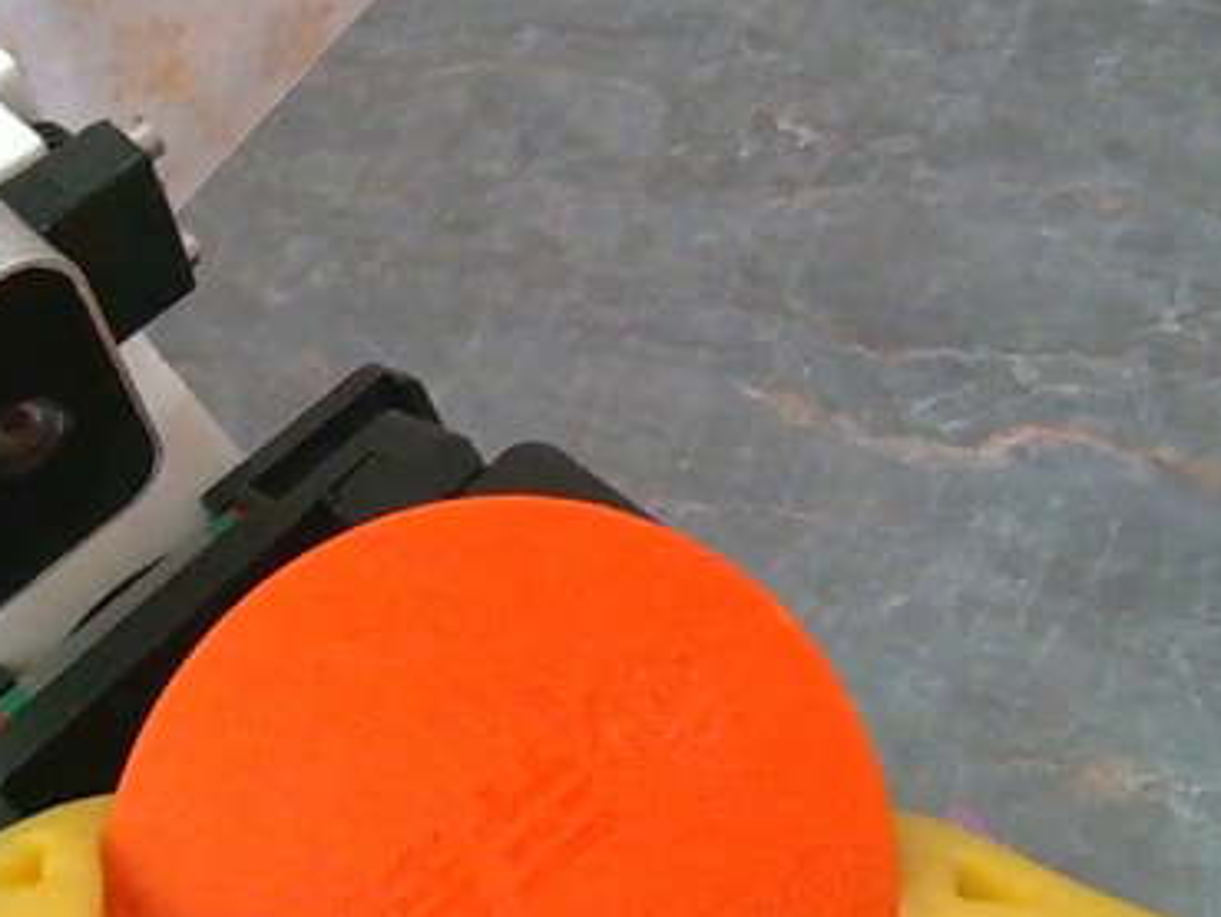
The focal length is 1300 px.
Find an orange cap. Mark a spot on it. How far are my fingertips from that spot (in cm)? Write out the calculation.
Where the fingertips would meet: pixel (531, 896), depth ≈ 9.3 cm
Orange cap: pixel (501, 835), depth ≈ 7.6 cm
Forward = object depth − fingertip depth = 7.6 − 9.3 = -1.7 cm
Right of the fingertips ≈ -0.2 cm
Down from the fingertips ≈ -1.0 cm
Straight-line distance = √(forward² + right² + down²) = √((-1.7)² + (-0.2)² + (-1.0)²) = 2.0 cm
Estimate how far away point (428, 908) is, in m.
0.074
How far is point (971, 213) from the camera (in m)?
0.478
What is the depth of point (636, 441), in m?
0.503
